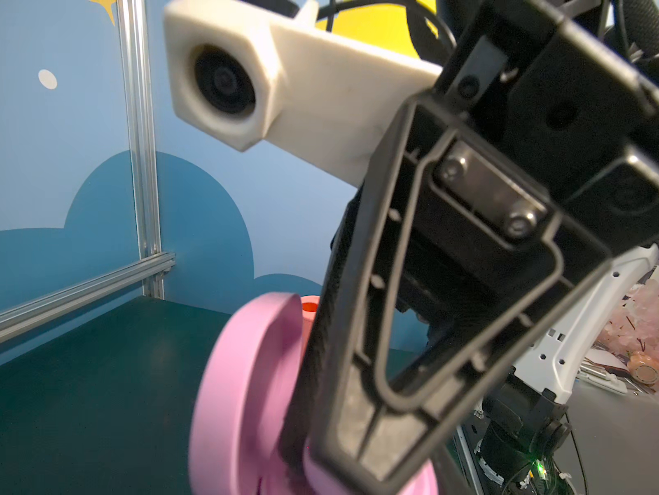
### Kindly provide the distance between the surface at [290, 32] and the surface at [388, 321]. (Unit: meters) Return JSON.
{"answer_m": 0.083}

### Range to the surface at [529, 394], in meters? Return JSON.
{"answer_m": 0.317}

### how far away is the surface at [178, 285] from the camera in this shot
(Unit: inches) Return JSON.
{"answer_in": 26.3}

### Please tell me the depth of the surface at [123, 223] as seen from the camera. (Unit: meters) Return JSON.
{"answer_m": 0.595}

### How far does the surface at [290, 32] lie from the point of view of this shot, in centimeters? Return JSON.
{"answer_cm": 8.7}

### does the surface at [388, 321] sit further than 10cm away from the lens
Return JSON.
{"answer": false}

